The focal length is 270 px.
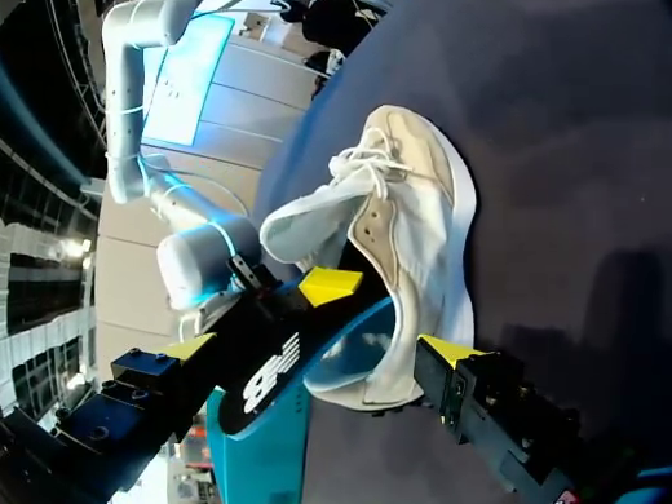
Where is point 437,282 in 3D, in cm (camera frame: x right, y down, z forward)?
(6.9, 2.1, 17.6)

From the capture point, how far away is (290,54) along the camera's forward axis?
2.497m

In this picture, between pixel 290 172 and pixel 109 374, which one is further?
pixel 109 374

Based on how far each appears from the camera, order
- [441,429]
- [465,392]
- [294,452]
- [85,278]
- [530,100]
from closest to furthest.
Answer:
[465,392], [530,100], [441,429], [294,452], [85,278]

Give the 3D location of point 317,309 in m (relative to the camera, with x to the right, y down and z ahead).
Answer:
(-0.012, 0.039, 0.181)

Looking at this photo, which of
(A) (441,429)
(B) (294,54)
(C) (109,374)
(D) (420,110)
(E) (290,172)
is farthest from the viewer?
(B) (294,54)

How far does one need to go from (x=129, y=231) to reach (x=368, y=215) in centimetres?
232.4

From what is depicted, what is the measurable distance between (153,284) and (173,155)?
109.6 centimetres

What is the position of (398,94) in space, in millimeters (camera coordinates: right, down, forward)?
(90, -214, 325)

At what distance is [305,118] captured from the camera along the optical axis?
0.667 meters

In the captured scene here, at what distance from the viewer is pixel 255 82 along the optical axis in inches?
88.19

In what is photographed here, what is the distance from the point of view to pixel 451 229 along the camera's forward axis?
0.194 metres

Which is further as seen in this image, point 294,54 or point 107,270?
point 294,54

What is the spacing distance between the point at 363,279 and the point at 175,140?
203.5 centimetres

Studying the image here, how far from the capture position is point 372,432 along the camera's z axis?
0.263m

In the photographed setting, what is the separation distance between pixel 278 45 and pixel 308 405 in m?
3.409

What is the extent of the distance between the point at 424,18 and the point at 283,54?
9.732 feet

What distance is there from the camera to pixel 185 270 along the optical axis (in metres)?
0.266

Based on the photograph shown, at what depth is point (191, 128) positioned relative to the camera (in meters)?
1.634

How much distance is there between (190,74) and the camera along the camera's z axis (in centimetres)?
143.3

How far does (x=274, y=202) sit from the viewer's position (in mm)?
785

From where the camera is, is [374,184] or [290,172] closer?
[374,184]

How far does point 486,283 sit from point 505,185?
0.079 meters
